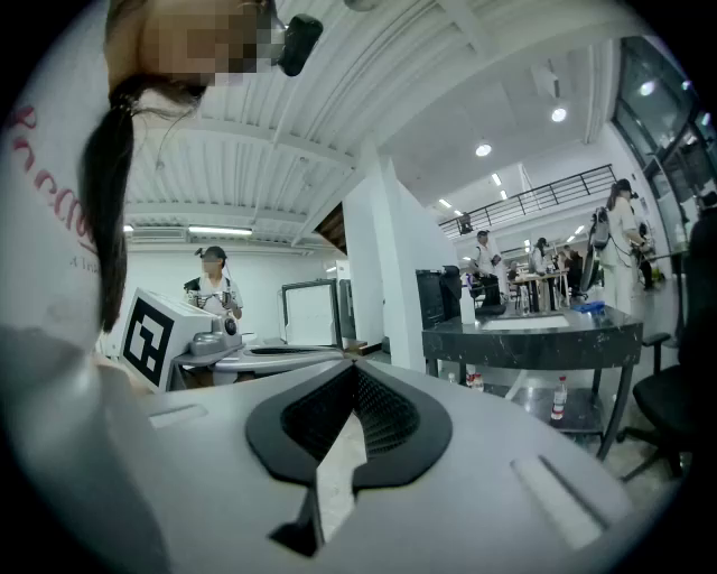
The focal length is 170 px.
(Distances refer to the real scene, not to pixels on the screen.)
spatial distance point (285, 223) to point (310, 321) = 3.1 m
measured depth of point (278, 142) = 1.3 m
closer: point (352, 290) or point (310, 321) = point (310, 321)
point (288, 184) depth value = 2.2 m
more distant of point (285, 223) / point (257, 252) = point (257, 252)
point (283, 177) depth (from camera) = 2.0 m
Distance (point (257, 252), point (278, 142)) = 3.2 m
